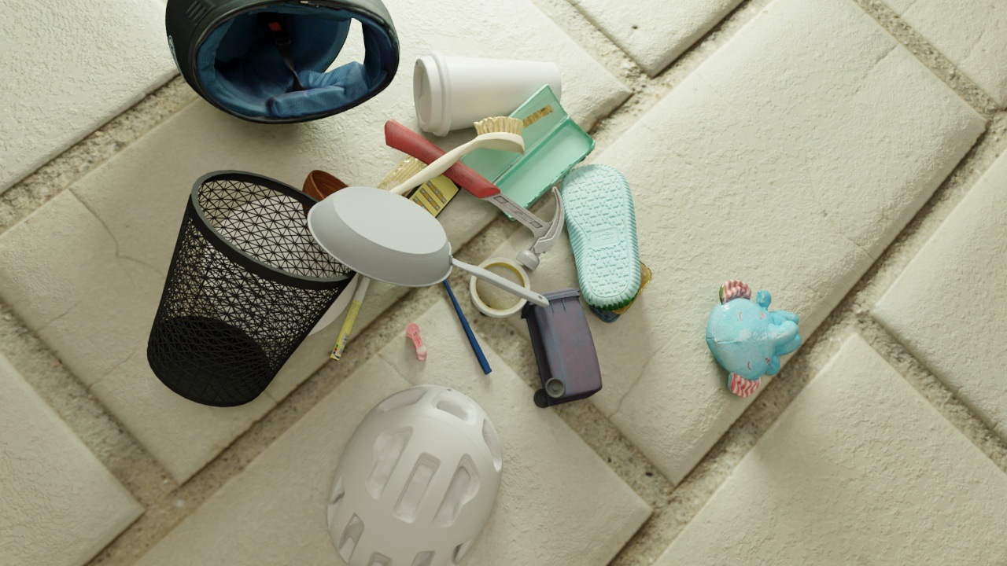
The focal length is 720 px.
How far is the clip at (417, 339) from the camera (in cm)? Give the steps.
Edges: (410, 323), (422, 361)
Physical span: about 6.0 cm
Span in pixels = sqrt((422 - 410)^2 + (361 - 323)^2) = 40 px
Depth = focal length * physical span / span in pixels = 720 * 6.0 / 40 = 108.0 cm
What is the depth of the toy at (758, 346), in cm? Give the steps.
Edges: (796, 315), (732, 393)
Physical span: about 15.8 cm
Span in pixels = sqrt((796 - 732)^2 + (393 - 315)^2) = 101 px
Depth = focal length * physical span / span in pixels = 720 * 15.8 / 101 = 112.6 cm
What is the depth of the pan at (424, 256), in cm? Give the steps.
Edges: (335, 193), (541, 306)
Physical span: about 32.0 cm
Span in pixels = sqrt((541 - 335)^2 + (306 - 193)^2) = 235 px
Depth = focal length * physical span / span in pixels = 720 * 32.0 / 235 = 98.0 cm
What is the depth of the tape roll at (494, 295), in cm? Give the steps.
Edges: (468, 287), (530, 287)
Physical span: about 9.6 cm
Span in pixels = 530 - 468 = 62 px
Depth = focal length * physical span / span in pixels = 720 * 9.6 / 62 = 111.5 cm
